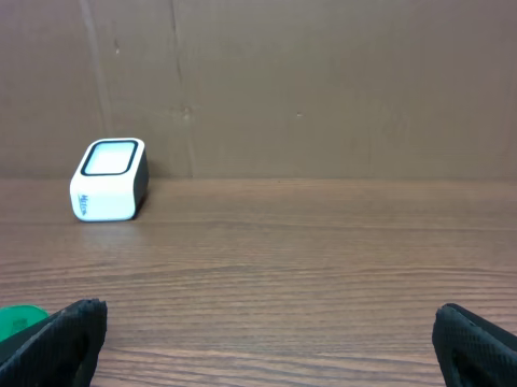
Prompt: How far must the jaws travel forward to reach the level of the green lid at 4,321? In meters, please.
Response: 0.098

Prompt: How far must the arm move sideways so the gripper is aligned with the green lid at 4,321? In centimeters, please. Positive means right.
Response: -17.4

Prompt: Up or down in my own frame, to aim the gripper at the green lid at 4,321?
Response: down

